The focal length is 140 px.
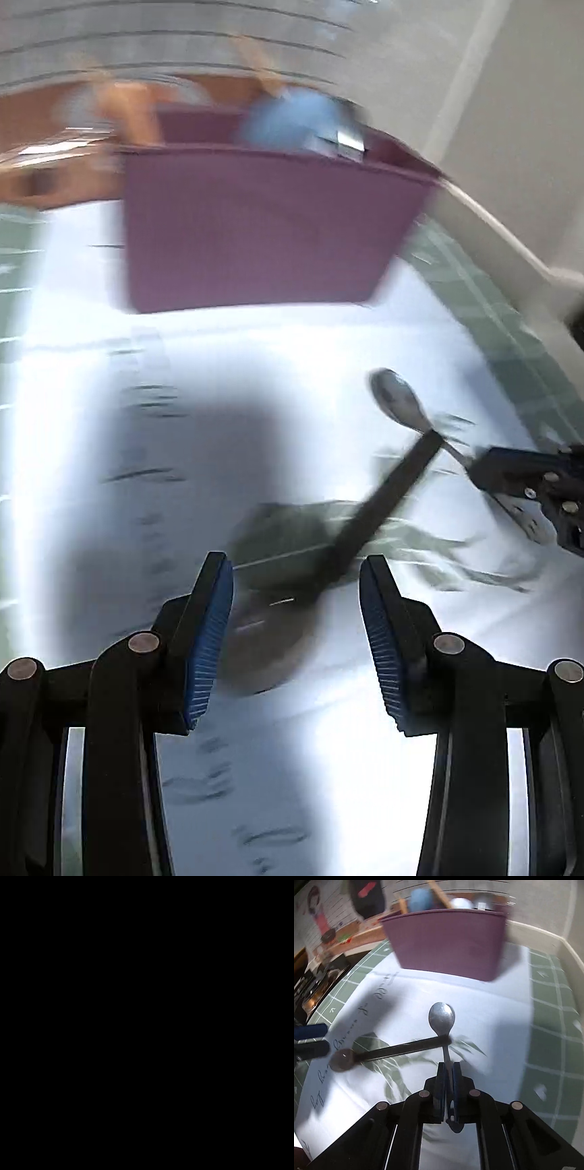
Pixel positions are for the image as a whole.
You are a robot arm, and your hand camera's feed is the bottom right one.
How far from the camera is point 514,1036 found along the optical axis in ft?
0.435

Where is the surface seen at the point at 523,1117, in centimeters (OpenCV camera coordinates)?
(4.4, 4.9, 5.0)

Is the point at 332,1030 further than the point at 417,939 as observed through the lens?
Yes

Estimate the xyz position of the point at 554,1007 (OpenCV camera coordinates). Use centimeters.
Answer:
(15.7, -2.6, 13.8)

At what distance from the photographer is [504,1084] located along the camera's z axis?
0.358 ft

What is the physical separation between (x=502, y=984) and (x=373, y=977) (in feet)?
0.757

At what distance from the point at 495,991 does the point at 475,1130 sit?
0.166 metres

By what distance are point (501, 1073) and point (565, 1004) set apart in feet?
0.482

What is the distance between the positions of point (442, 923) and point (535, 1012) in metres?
0.160

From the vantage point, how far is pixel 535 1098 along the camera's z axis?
0.093m

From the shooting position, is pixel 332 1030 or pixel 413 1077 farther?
pixel 332 1030

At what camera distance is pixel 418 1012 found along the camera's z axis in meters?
0.172

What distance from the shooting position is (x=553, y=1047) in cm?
11.3

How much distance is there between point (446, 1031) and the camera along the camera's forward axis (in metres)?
0.150

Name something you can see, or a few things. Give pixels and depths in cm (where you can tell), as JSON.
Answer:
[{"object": "silver spoon", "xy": [442, 1018], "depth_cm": 15.6}, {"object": "blue spoon", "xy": [419, 899]}, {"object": "purple utensil bin", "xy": [447, 944], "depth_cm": 15.8}, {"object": "dark-handled spoon", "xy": [396, 1050], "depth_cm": 14.7}, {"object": "green checked mat", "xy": [555, 1018], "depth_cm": 13.0}, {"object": "gas stove", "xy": [311, 987]}]

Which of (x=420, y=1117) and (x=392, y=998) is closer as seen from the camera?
(x=420, y=1117)

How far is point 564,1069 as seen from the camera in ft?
0.313

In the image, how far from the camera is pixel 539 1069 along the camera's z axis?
107 mm
